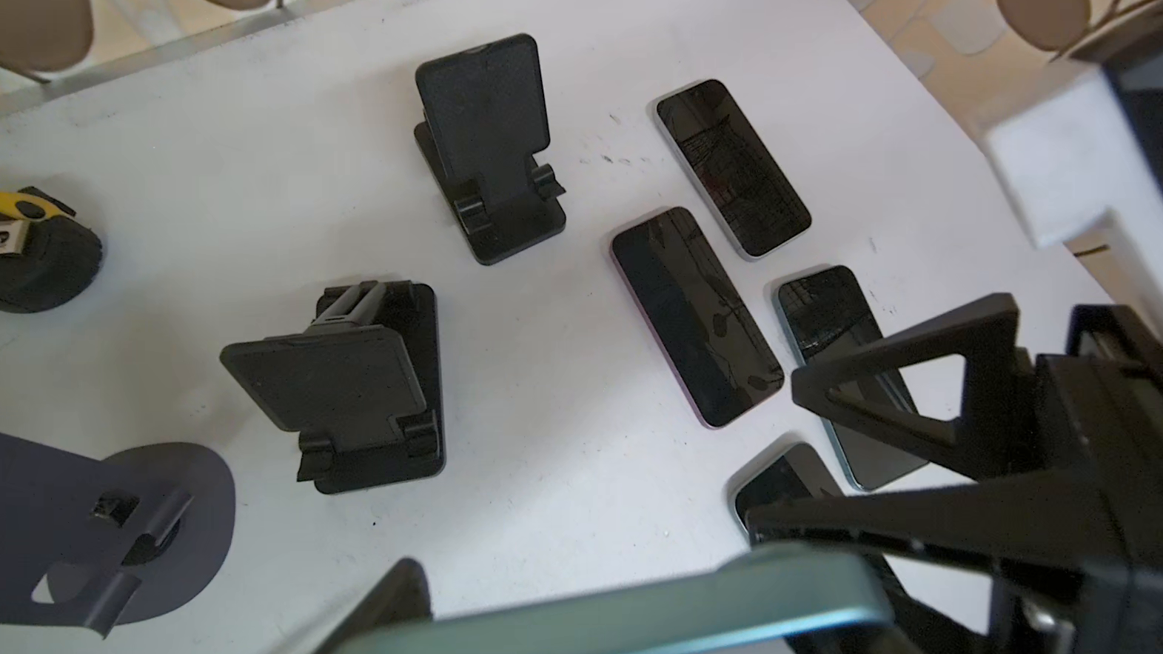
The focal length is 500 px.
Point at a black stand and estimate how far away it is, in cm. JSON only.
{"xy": [481, 133], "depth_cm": 28.9}
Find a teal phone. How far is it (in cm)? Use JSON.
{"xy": [787, 590], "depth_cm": 5.8}
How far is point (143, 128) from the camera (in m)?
0.333
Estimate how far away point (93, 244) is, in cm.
29.4
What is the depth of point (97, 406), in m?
0.277
